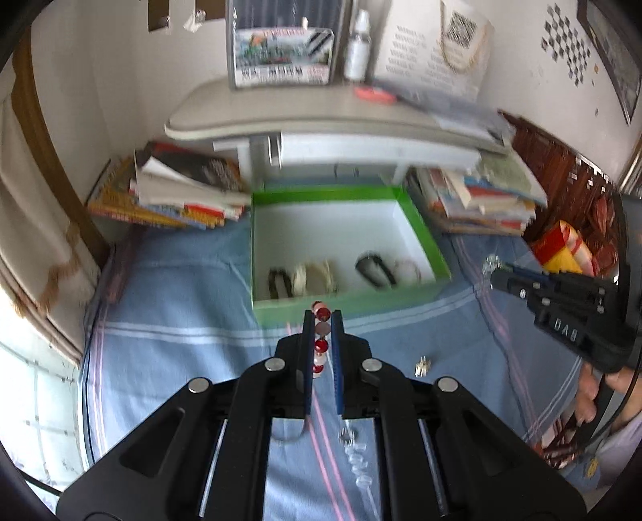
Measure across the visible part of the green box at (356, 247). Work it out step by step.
True size ≈ 29.0 cm
Endpoints: (251, 260), (433, 239)
Apparent size = √((433 − 251)² + (260 − 239)²) = 183 px
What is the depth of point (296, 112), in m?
0.210
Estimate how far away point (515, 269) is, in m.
0.170
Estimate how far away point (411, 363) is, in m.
0.313
